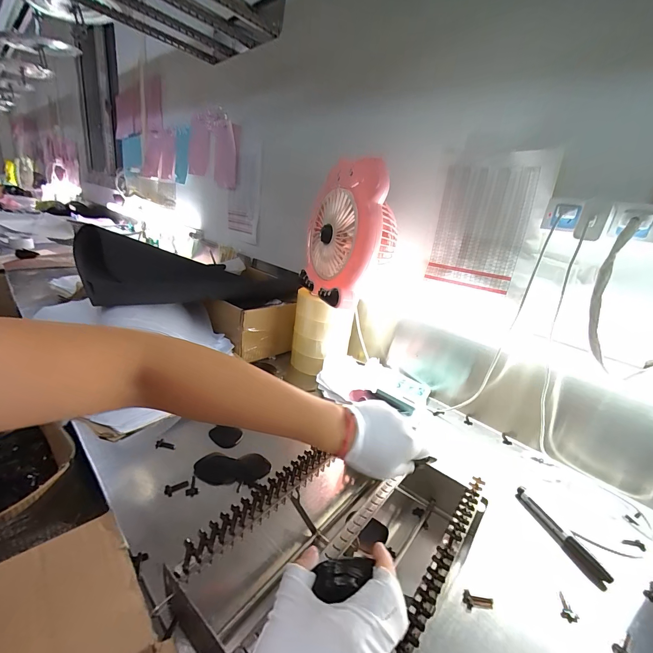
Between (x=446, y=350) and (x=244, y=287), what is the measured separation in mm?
547

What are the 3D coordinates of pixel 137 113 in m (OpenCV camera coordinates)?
(-0.948, -1.068, 1.670)

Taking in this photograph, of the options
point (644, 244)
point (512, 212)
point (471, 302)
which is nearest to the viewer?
point (644, 244)

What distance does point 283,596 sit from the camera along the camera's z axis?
0.792 feet

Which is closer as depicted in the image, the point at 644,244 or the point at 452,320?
the point at 644,244

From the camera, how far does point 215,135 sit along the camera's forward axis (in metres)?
1.199

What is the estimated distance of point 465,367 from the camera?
29.24 inches

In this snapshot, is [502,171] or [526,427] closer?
[502,171]

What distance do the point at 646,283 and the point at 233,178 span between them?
3.661 ft

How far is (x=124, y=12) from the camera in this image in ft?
1.886

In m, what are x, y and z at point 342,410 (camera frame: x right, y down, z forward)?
(0.017, 0.091, 0.360)

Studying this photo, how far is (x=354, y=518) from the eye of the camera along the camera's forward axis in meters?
0.364

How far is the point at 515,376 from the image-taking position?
680mm

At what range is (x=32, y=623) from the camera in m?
0.279

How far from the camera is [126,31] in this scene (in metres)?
1.515

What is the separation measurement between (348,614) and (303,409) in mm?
161

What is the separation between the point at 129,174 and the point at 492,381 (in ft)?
6.594

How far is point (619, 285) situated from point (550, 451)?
31.4 centimetres

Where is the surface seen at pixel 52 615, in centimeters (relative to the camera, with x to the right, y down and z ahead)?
(-23.5, 24.8, 28.5)

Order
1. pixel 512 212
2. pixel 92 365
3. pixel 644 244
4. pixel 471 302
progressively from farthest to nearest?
pixel 471 302 > pixel 512 212 > pixel 644 244 > pixel 92 365

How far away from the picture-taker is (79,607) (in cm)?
29.0

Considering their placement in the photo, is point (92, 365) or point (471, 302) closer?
point (92, 365)

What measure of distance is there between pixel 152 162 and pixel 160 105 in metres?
0.246
